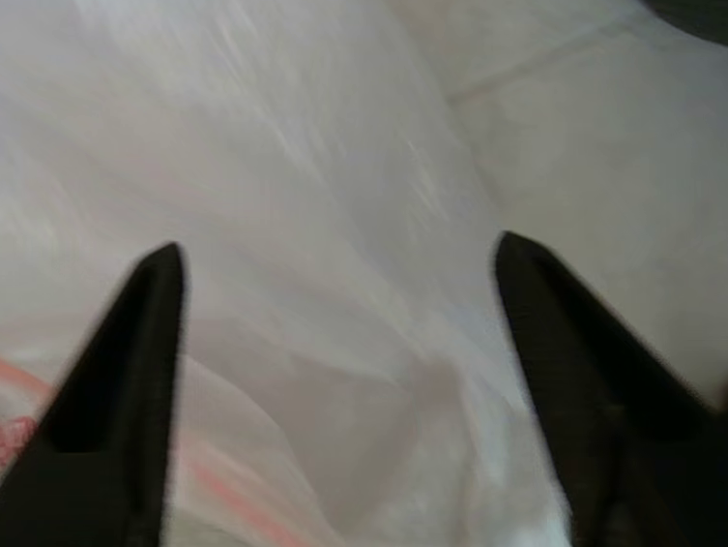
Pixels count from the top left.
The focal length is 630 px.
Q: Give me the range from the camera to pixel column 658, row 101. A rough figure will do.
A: Roughly 12 inches.
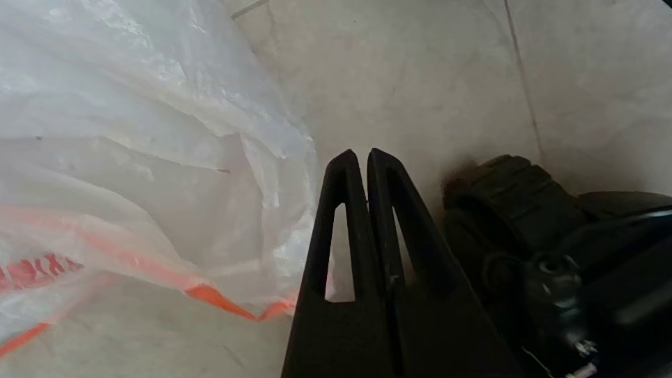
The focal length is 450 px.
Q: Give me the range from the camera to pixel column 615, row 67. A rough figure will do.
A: Roughly 20 inches.
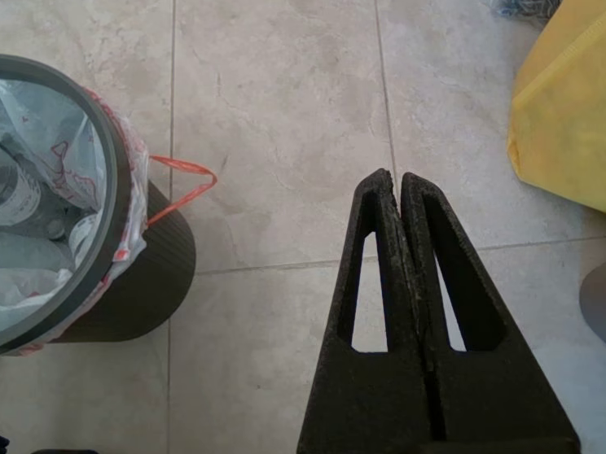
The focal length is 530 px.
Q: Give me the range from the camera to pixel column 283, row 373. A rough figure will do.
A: Roughly 26 inches.
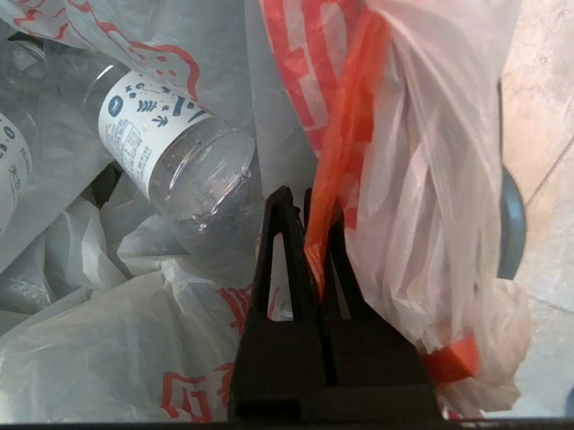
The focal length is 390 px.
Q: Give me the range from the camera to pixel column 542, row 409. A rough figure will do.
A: Roughly 20 inches.
